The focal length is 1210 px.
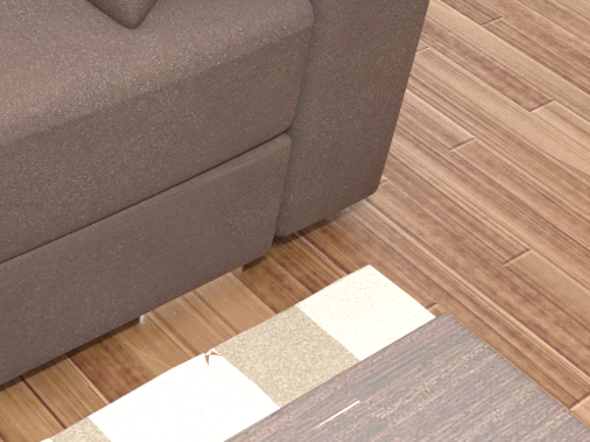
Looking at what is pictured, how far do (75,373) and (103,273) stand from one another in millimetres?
198

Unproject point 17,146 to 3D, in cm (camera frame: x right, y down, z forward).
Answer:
(-34, -9, 146)

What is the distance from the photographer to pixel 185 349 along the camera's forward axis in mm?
1928

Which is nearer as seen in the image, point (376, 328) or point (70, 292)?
point (70, 292)

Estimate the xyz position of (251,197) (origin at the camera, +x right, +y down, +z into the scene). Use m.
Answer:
(-0.07, -0.04, 1.91)

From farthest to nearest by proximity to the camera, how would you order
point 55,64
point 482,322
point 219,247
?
point 482,322 > point 219,247 > point 55,64

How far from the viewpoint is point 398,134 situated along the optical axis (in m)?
2.47

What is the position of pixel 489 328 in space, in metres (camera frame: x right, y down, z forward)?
(0.33, 0.18, 2.08)

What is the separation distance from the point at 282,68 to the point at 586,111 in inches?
42.8

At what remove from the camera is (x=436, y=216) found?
2.29m

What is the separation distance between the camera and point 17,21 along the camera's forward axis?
1.55 m

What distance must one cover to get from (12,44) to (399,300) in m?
0.87

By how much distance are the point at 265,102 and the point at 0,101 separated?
0.46m

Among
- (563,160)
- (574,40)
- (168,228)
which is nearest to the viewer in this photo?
(168,228)

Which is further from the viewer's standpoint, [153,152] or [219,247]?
[219,247]

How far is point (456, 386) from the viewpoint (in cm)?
119

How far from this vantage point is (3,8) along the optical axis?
1559mm

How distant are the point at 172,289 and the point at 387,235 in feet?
1.60

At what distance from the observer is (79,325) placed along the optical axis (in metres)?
1.79

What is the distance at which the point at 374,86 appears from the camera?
197 cm

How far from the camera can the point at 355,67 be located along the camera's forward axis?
6.24ft

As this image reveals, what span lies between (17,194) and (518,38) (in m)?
1.62

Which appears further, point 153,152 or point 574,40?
point 574,40
